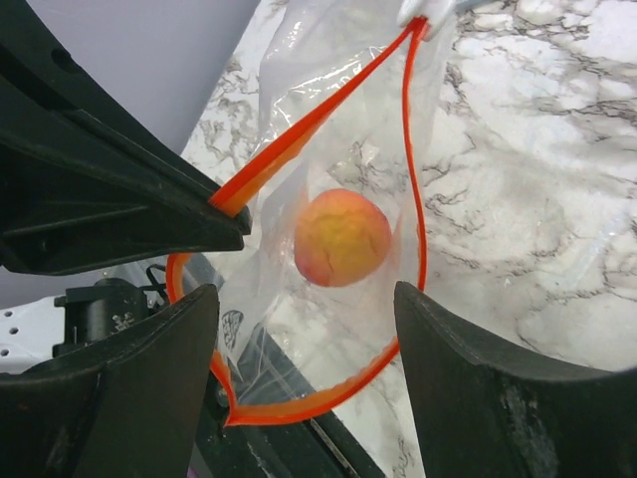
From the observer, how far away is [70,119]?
0.120 meters

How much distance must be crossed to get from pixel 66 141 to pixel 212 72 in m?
0.551

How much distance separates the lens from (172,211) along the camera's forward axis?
136 mm

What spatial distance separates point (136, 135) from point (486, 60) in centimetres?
29.5

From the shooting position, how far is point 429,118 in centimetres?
34.0

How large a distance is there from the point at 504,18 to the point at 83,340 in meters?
0.449

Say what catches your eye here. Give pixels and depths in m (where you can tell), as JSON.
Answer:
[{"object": "red-orange fruit", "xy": [341, 237]}, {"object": "zipper", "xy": [410, 150], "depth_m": 0.335}]

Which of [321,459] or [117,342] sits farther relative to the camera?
[321,459]

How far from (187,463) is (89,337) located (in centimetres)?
28.5

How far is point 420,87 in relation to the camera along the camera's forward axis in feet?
1.152

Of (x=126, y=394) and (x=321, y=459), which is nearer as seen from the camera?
(x=126, y=394)

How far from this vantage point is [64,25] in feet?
1.534

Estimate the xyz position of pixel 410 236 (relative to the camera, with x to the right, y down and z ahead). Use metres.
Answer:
(0.075, -0.004, 0.328)

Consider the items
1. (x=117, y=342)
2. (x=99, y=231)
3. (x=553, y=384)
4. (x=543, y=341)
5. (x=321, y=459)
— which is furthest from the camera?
(x=321, y=459)

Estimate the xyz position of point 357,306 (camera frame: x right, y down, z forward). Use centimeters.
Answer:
(3.2, 5.7, 34.5)

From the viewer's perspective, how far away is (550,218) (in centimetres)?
26.6

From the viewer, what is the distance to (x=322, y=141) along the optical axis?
407 mm

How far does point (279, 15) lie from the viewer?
508 millimetres
